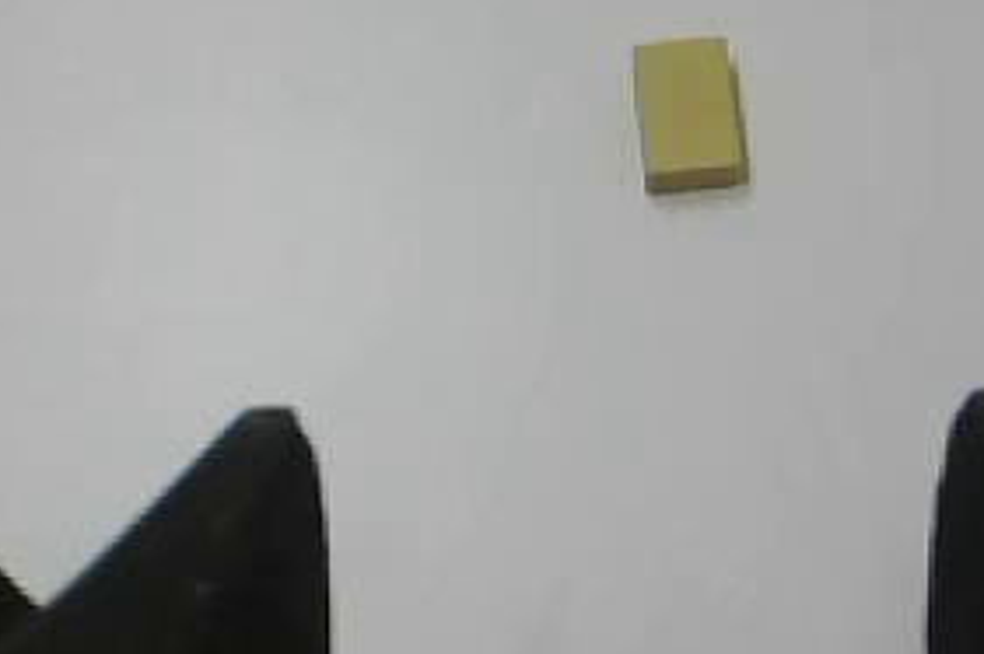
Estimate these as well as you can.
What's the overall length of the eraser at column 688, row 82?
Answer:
Around 0.033 metres long.
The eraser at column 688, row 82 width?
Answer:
Looks like 0.022 metres.
